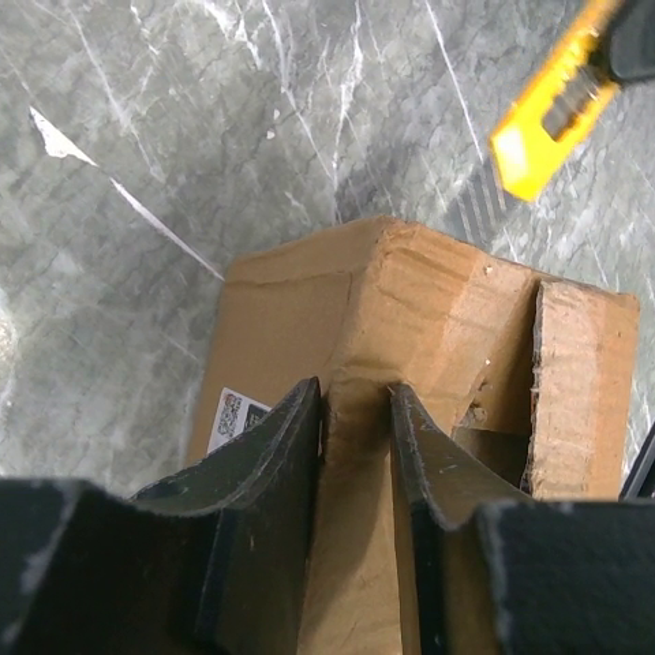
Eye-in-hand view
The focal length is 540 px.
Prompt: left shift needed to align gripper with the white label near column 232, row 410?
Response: Yes.

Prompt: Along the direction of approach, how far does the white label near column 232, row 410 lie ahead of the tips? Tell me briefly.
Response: Approximately 0.021 metres.

